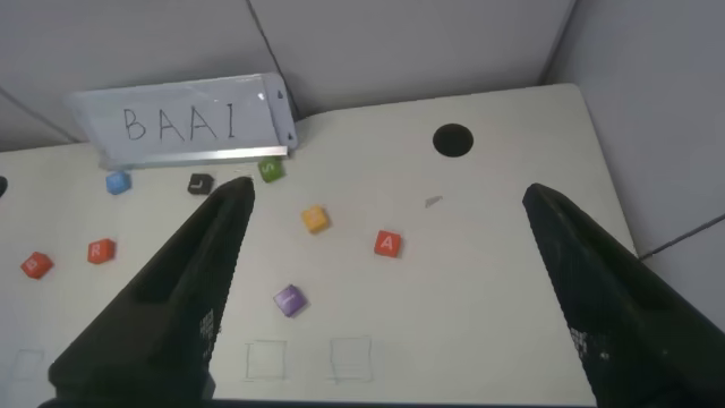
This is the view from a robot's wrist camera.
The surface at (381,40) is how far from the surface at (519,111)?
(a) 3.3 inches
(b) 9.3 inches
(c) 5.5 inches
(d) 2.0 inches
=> (b)
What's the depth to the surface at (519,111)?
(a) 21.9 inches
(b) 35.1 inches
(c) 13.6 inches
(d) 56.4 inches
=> (a)
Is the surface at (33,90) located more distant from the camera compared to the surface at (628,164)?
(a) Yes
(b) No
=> (a)
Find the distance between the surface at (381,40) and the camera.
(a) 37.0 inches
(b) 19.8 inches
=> (b)
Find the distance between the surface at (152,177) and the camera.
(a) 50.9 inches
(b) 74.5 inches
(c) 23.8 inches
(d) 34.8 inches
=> (c)
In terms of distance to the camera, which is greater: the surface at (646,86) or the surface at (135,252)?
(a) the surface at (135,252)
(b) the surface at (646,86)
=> (a)
